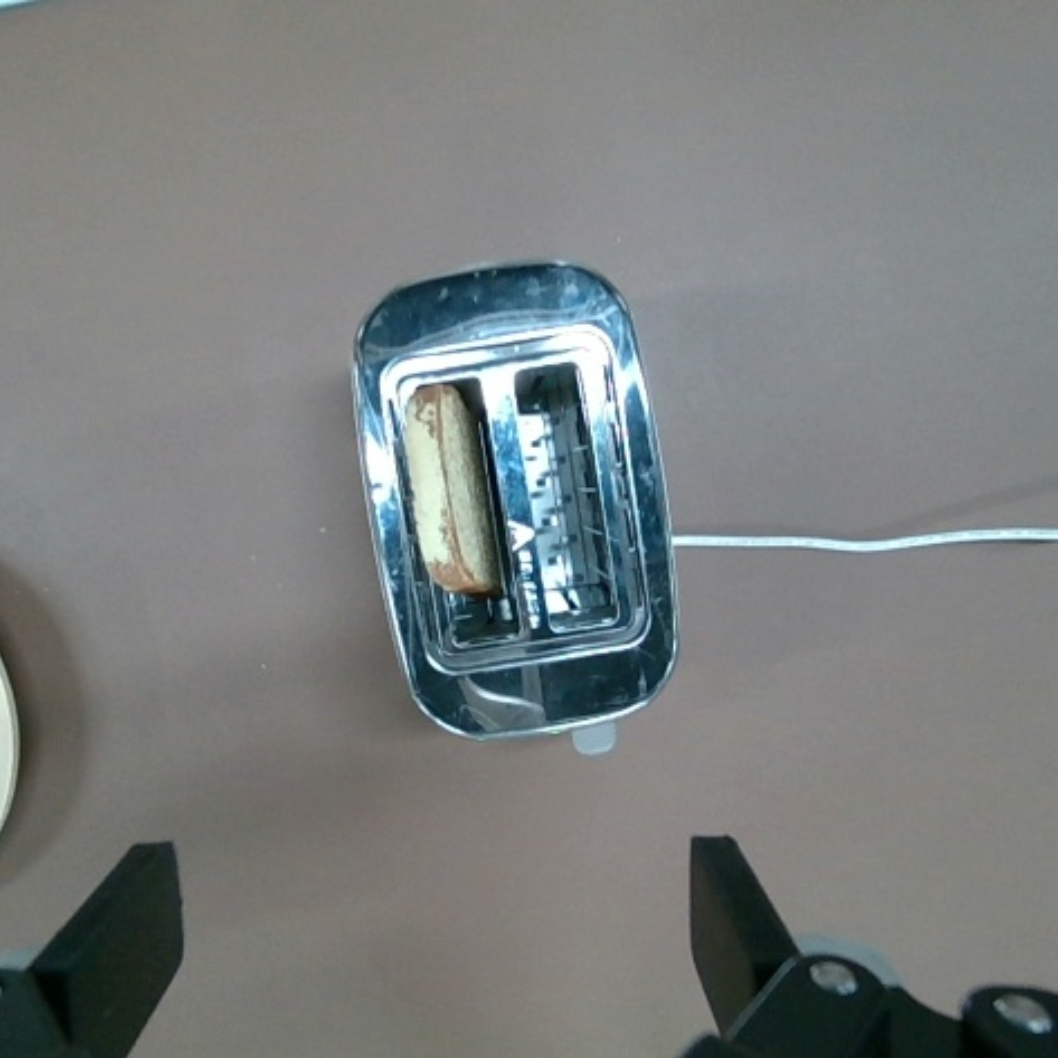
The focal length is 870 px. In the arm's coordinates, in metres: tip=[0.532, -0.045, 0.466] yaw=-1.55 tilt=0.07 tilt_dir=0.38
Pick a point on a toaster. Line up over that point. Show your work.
Toaster: pixel (645, 540)
Spot straight below the gripper: (481, 619)
Offset right in the image ≈ 0.087 m
Offset up in the image ≈ 0.042 m
Image right, in the arm's axes = (cos(yaw), sin(yaw)) = (cos(-1.55), sin(-1.55)) = (0.021, -1.000)
Image up, in the arm's axes = (-sin(yaw), cos(yaw)) = (1.000, 0.021)
Move = offset right × image right + offset up × image up = 0.087 × (0.021, -1.000) + 0.042 × (1.000, 0.021) = (0.044, -0.086) m
New position = tip + move = (0.532, -0.045) + (0.044, -0.086) = (0.576, -0.131) m
Length of the move = √(0.044² + (-0.086)²) = 0.097 m
Lined up to begin with (within 0.02 m)? 0.097 ≥ 0.02, so no
